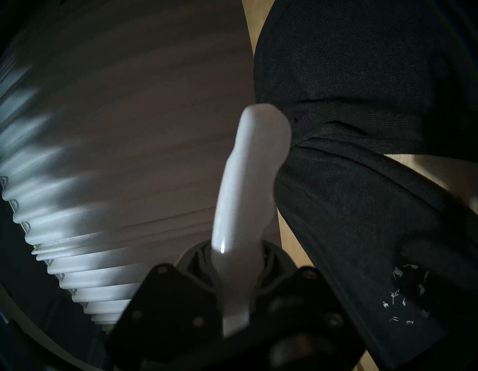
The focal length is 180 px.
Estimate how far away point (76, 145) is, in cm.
101.0
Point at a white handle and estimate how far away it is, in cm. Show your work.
Pixel: (244, 209)
Opposite edges: (215, 213), (267, 224)
Size in pixels = √((267 - 215)² + (224 - 213)²) = 53 px
Real size ≈ 2.6 cm
Distance = focal length · real size / size in pixels = 180 · 2.6 / 53 = 8.8 cm
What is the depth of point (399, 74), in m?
0.101
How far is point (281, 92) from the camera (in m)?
0.296
